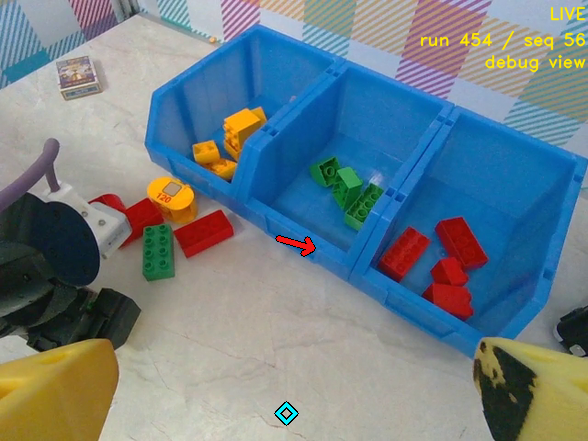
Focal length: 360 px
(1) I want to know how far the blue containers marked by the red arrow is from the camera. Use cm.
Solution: Approximately 38.8 cm.
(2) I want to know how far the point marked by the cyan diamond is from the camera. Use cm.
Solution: Approximately 34.3 cm.
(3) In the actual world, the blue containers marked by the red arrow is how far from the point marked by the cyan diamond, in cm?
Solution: Approximately 16.4 cm.
